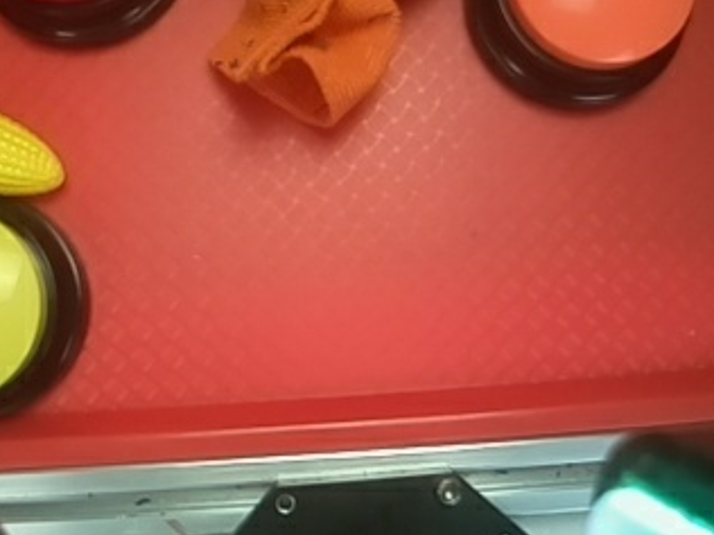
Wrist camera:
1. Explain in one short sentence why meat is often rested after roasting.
Resting helps the meat hold on to its juices when it is cut.
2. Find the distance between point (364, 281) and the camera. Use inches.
About 12 in
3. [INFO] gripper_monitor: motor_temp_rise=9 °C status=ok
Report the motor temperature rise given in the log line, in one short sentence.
The motor temperature rise is 9 °C.
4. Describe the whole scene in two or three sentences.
A red textured tray fills most of the view, with round dark-rimmed buttons near its edges. A crumpled orange cloth lies near the top and a yellow corn-shaped object sits at the left. Below the tray are a silver metal bar and a black bracket held on with screws.
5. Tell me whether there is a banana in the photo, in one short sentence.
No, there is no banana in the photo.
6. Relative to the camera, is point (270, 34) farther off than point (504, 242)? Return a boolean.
False
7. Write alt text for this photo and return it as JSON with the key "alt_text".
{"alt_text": "Top-down view of a textured tray holding round push buttons with dark rims, a crumpled cloth and a toy ear of corn."}
